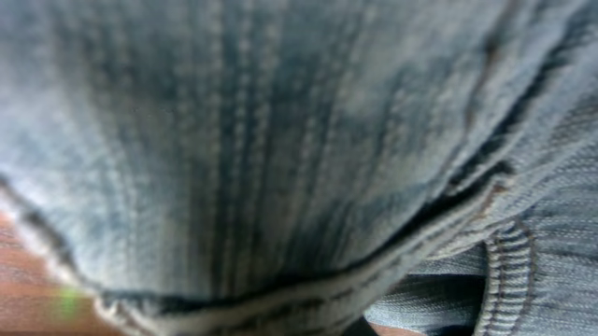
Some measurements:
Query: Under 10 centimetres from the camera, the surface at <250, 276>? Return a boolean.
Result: true
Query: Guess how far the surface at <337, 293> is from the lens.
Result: 6.8 centimetres
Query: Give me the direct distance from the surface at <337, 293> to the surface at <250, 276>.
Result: 2.0 centimetres
